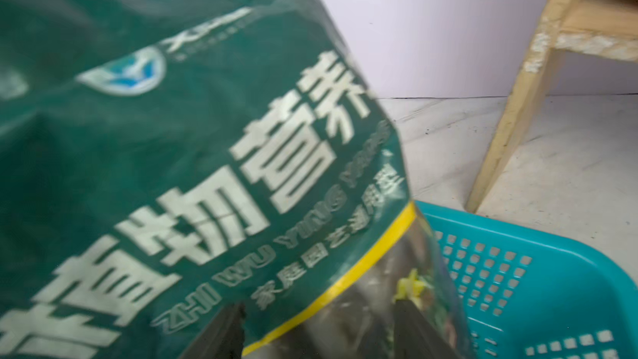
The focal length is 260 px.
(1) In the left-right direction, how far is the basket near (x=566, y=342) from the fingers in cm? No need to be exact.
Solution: Right: 19 cm
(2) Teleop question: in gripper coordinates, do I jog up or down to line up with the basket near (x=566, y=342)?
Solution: Down
